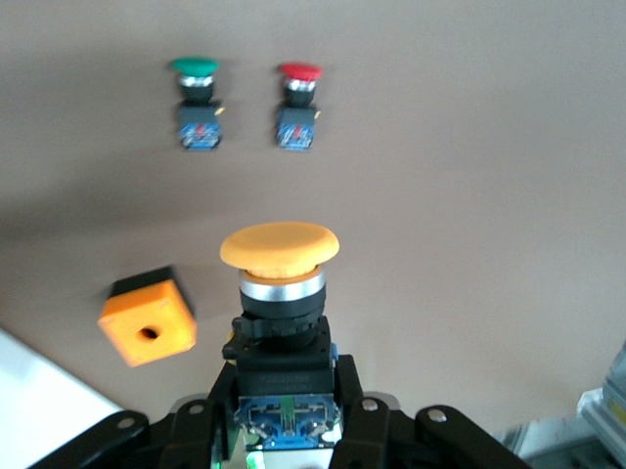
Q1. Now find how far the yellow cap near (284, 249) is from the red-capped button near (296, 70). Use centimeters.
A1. 27.3 cm.

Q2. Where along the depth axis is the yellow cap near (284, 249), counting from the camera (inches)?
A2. 4.9 in.

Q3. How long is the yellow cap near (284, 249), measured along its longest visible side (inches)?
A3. 1.6 in.

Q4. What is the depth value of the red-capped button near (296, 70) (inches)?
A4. 13.7 in.

